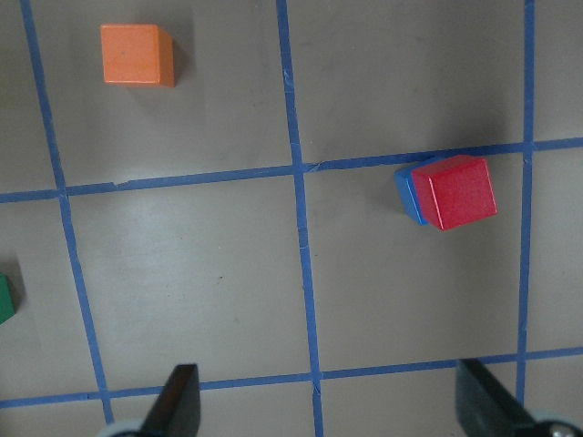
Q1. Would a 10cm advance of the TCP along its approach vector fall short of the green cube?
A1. Yes

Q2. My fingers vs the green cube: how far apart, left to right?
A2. 32.2cm to the left

